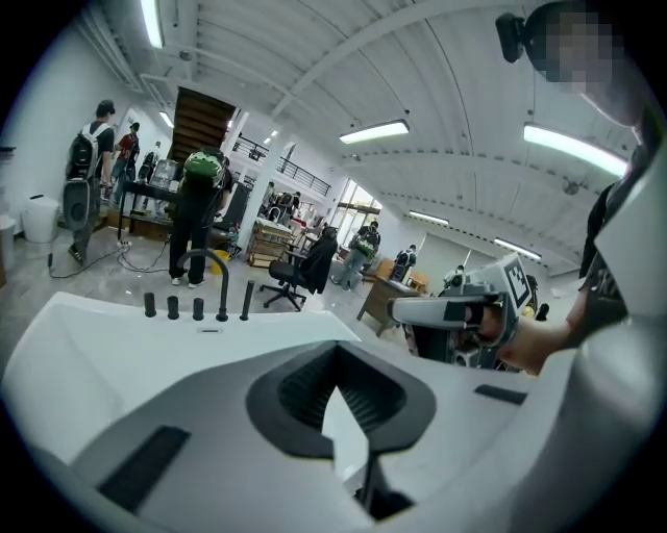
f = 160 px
How much distance separates the camera from pixel (437,189)? (in metres) A rough figure will do. Just the number.
2.5
Find which of pixel (388,141) and pixel (198,290) lies farther from the camera.
pixel (388,141)
If I'm looking through this camera, how far away is pixel (354,217)? (in metres) A rough figure will do. Just the number.
4.4
Compute the norm of the vector from pixel (354,217) to pixel (437,189). (in metres) A rough figure will do. Just the number.
2.3
